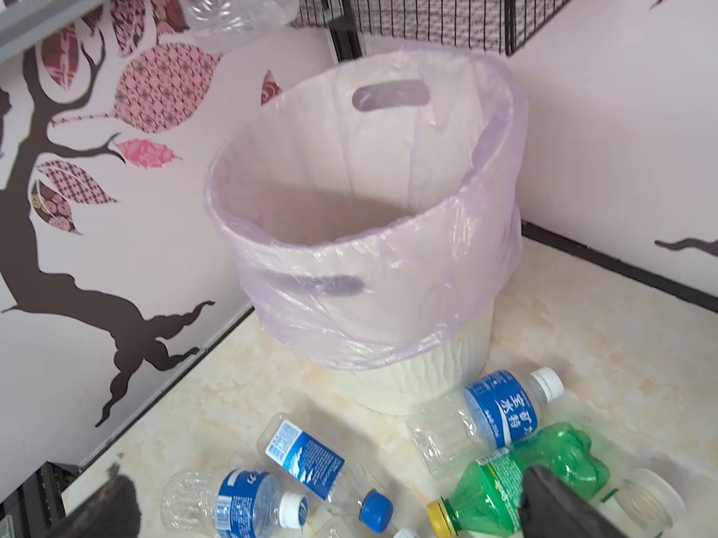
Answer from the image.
Question: How far does the camera sit from point (712, 235)?
Answer: 0.474 meters

Question: How far does the camera sit from point (50, 2)?
Answer: 0.357 meters

Question: How far does the camera sit from point (317, 312)?
Answer: 0.281 meters

Question: How far does the camera sit from point (71, 406)?
Answer: 0.557 meters

Question: How far does the camera sit from point (502, 465)?
Answer: 0.370 meters

Question: How far does the camera sit from point (78, 51)?
Answer: 0.411 meters

Question: From where this photo was taken, how far away is point (112, 111)?
Answer: 0.455 meters

Question: distance from point (502, 465) to point (50, 2)?
Answer: 0.595 meters

